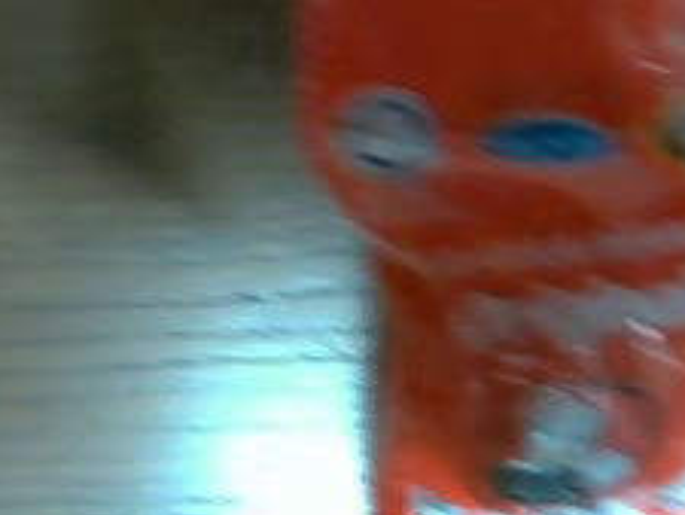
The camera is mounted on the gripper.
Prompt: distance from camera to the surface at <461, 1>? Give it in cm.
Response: 10.1 centimetres

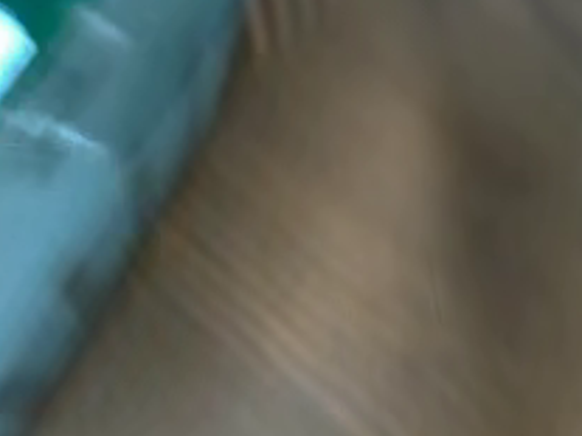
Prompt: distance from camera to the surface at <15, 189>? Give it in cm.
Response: 39.6 centimetres

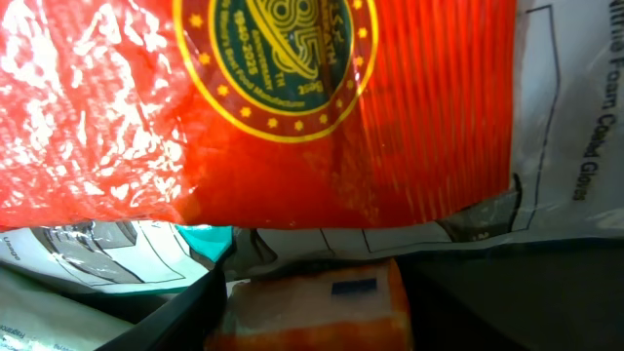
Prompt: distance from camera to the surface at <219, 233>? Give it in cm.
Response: 7.7 centimetres

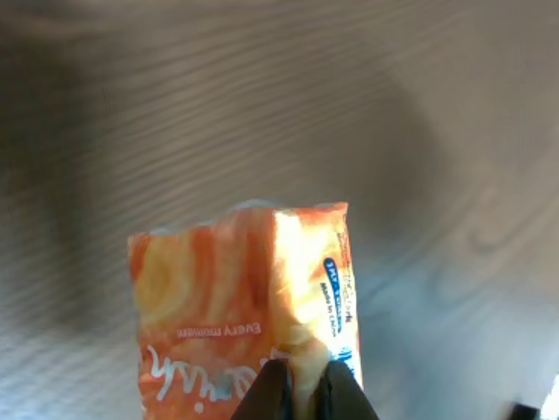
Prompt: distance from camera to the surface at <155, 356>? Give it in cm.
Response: 11.0 centimetres

